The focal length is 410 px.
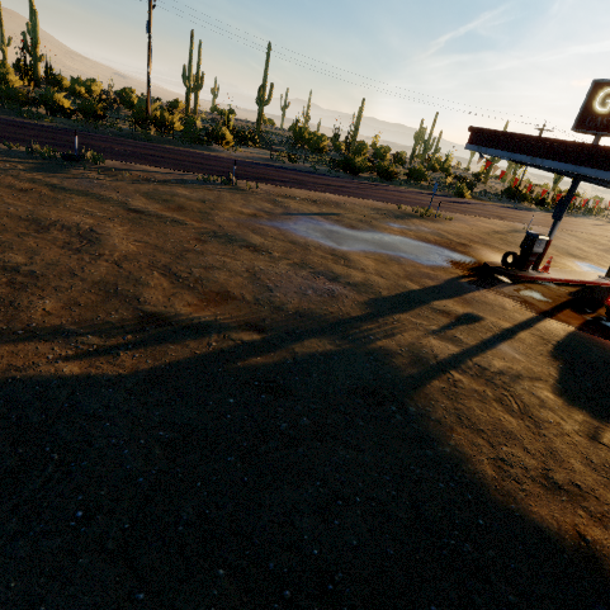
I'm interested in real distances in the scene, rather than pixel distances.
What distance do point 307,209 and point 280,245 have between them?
6.15 meters

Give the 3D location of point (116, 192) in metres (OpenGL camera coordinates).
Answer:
(-6.63, 3.93, -15.03)

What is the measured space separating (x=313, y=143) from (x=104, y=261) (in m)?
41.0

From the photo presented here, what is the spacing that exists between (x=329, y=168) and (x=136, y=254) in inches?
1147

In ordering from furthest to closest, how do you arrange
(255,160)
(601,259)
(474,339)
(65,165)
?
(255,160)
(601,259)
(65,165)
(474,339)

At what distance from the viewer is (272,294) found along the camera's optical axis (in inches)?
375

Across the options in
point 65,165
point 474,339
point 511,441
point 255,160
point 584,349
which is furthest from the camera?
point 255,160

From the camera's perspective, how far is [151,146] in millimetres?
26076

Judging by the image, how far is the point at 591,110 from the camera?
13635 mm

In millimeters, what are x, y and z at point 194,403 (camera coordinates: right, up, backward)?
(-1534, -1395, -5663)

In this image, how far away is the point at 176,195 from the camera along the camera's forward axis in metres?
16.2

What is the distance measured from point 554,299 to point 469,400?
31.2ft

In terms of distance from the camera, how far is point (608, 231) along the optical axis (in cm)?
3903

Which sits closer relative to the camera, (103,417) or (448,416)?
(103,417)

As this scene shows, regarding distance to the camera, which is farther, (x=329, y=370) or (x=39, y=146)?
(x=39, y=146)

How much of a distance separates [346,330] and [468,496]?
14.1ft

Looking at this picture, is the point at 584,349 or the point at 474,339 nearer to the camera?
the point at 474,339

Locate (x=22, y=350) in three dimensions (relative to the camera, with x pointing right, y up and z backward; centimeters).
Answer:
(-409, -68, -606)

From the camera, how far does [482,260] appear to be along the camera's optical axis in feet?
57.5

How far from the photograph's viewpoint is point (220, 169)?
2330cm

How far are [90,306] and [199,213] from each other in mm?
7800

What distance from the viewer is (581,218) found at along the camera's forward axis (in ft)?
155

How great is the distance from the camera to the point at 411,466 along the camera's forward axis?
523cm
